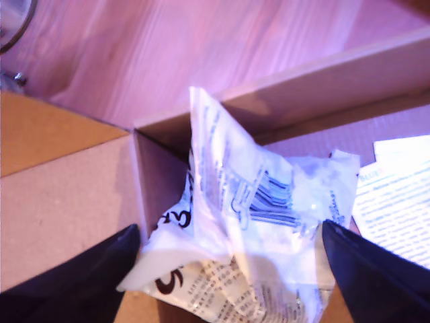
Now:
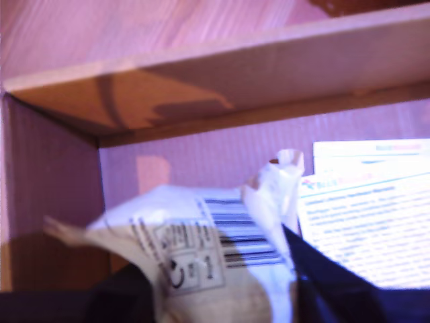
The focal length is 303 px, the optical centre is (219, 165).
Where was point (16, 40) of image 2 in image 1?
[128, 77]
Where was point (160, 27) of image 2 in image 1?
[237, 50]
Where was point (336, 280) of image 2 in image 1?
on the gripper
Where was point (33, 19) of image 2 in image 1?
[139, 60]
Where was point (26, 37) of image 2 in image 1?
[135, 74]
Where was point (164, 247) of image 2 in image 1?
moved
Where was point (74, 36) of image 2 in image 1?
[171, 68]
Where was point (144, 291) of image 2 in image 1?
on the gripper
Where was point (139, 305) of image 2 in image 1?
on the gripper
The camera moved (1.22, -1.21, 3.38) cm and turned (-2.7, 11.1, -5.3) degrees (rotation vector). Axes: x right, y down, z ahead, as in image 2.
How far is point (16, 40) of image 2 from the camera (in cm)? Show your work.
In image 1: (128, 77)
Lens distortion: small
Corrected for the turn = (128, 77) rotated by (2.7, -11.1, 5.3) degrees = (67, 42)
Shift in x = 67 - 16 = 51 px
Pixels from centre = 67 - 219 = -152 px
Depth = (focal length * move right - pixels from centre * move ahead) / shift = (303 * 1.22 - (-152) * 3.38) / 51 = (369.66 - (-513.76)) / 51 = 883.42 / 51 = 17.3 cm
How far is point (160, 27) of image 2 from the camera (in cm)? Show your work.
In image 1: (237, 50)
Lens distortion: small
Corrected for the turn = (237, 50) rotated by (2.7, -11.1, 5.3) degrees = (189, 32)
Shift in x = 189 - 160 = 29 px
Pixels from centre = 189 - 219 = -30 px
Depth = (focal length * move right - pixels from centre * move ahead) / shift = (303 * 1.22 - (-30) * 3.38) / 29 = (369.66 - (-101.4)) / 29 = 471.06 / 29 = 16.2 cm
